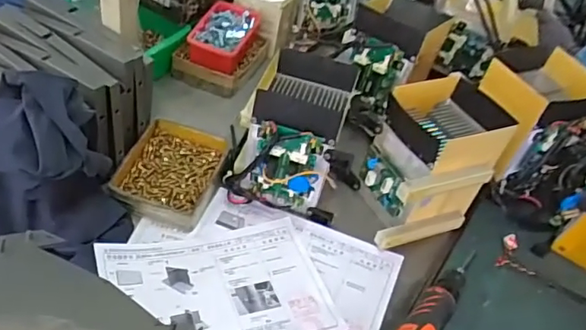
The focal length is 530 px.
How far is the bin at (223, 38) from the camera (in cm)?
101.9
